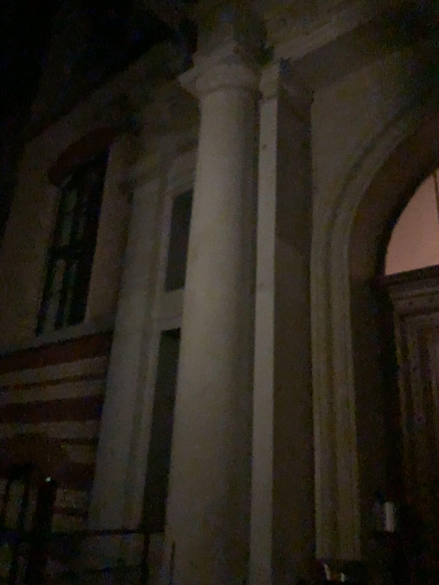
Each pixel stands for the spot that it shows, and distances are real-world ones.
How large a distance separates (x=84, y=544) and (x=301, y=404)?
74.9 inches

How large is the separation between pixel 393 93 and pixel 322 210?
1221 millimetres

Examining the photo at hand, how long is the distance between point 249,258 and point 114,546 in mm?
2342

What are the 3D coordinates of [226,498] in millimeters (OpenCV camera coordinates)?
(54, 1477, 3443)

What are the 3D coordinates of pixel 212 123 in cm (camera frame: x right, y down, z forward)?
(-6, -154, 466)

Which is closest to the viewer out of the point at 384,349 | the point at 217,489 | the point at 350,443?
the point at 217,489

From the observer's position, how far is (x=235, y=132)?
4.51 meters

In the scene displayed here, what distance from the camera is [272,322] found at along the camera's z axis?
13.4ft

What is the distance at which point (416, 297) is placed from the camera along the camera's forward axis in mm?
4438

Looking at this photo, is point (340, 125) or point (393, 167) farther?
point (340, 125)

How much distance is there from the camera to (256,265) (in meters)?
4.20

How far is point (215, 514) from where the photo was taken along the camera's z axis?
340 cm

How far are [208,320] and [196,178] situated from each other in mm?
1415

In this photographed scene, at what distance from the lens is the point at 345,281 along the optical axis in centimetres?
437

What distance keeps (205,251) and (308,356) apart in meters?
1.23

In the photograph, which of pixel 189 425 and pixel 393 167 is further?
pixel 393 167

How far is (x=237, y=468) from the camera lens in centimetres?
353

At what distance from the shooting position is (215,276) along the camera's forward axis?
4027 millimetres

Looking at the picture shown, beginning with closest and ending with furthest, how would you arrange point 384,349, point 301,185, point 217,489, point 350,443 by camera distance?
point 217,489, point 350,443, point 384,349, point 301,185

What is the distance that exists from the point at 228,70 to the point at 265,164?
3.23 ft

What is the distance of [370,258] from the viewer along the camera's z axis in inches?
182

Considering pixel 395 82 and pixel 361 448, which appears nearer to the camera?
pixel 361 448

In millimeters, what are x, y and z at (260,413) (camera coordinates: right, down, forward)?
(319, 966, 3748)
